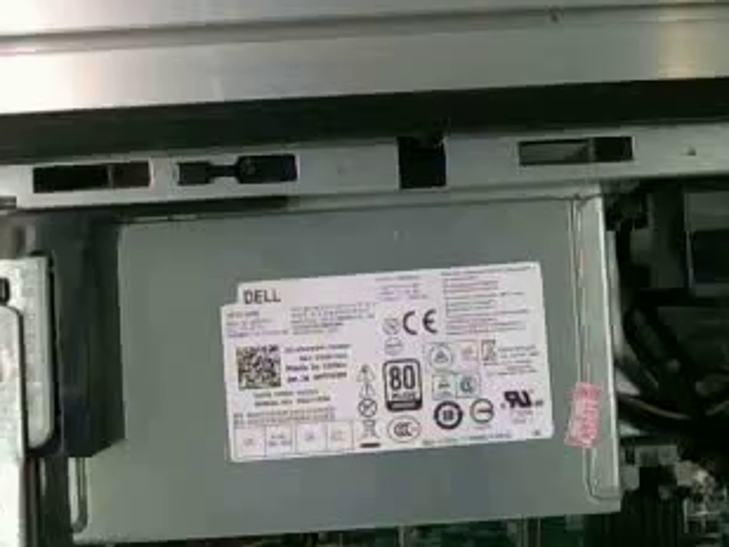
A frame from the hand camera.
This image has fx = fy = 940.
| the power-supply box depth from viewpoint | 8.7 inches. |
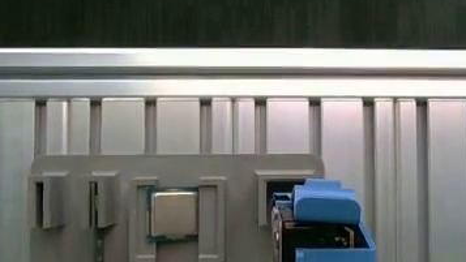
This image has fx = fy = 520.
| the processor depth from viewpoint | 13.9 inches. |
